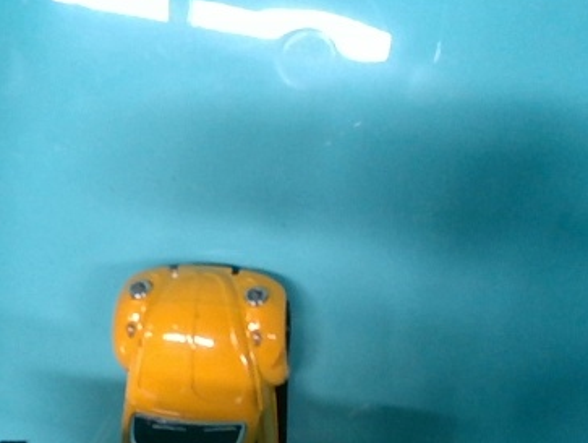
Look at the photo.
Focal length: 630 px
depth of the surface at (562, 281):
17.5 cm.
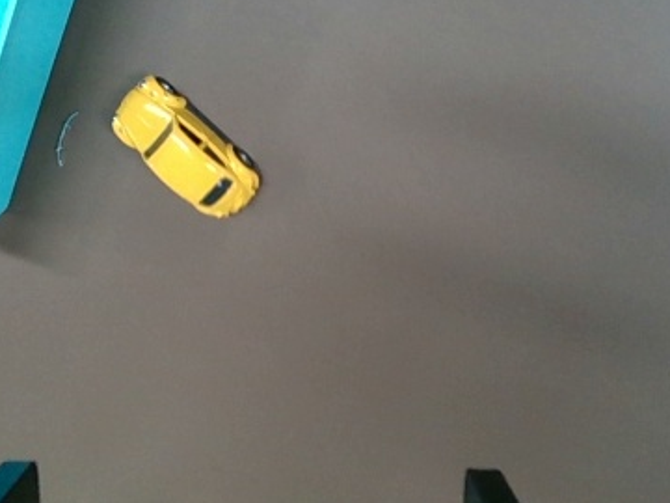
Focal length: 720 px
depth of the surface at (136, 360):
55.6 cm.
